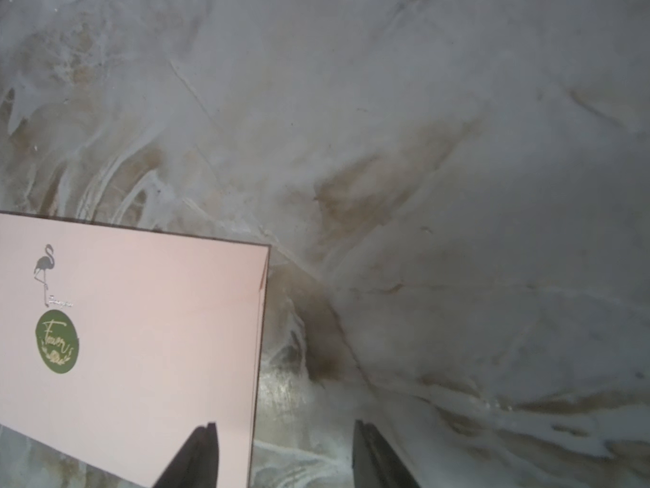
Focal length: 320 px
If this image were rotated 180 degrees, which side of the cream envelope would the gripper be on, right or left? left
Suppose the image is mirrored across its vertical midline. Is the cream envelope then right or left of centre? right
